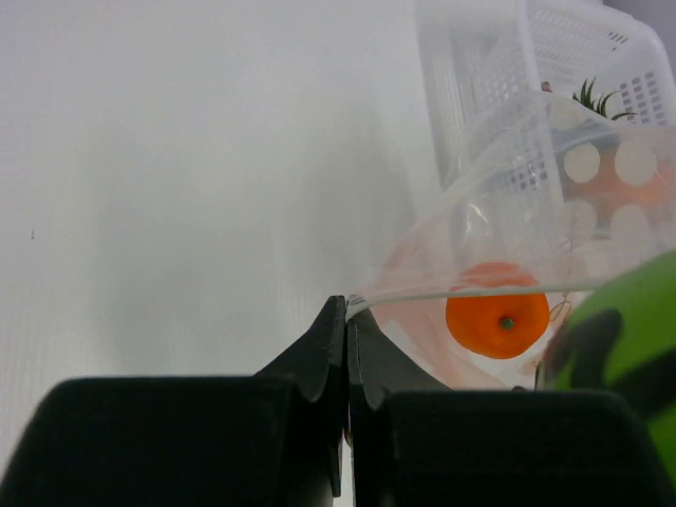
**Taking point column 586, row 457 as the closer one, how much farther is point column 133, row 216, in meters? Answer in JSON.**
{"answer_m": 0.264}

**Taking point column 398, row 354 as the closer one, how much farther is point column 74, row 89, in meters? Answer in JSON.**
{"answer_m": 0.199}

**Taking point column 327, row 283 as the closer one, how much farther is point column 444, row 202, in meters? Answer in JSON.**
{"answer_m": 0.075}

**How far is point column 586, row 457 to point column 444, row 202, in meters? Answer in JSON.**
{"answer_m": 0.414}

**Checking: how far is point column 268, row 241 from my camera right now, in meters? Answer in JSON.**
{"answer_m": 0.336}

